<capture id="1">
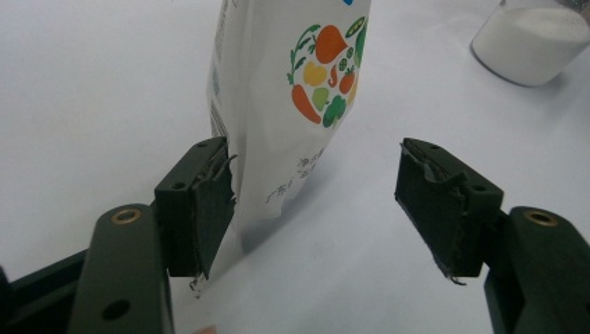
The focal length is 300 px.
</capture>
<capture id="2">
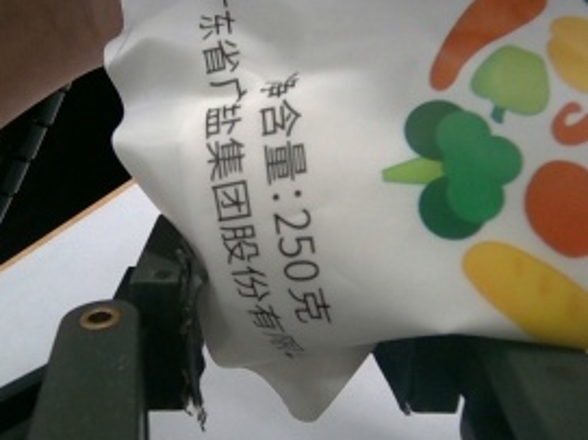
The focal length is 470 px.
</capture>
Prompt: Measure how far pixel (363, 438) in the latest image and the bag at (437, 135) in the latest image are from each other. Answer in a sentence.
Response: They're about 16.5 centimetres apart.

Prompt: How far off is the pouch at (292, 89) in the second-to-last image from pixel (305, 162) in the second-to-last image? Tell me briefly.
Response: Looks like 3.6 centimetres.

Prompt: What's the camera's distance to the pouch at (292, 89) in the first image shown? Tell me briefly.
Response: Estimated at 10.2 centimetres.

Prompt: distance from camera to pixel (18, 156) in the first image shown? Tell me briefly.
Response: Maybe 13.8 centimetres.

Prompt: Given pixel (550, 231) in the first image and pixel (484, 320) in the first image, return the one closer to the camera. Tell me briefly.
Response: Going with pixel (550, 231) in the first image.

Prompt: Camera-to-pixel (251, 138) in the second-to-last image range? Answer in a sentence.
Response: Its depth is about 9.1 centimetres.

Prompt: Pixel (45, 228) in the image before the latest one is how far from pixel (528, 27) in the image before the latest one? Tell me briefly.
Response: About 34.7 centimetres apart.

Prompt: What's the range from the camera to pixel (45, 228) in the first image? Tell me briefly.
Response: 12.3 centimetres.

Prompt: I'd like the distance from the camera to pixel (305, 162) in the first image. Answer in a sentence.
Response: The camera is 12.9 centimetres from pixel (305, 162) in the first image.

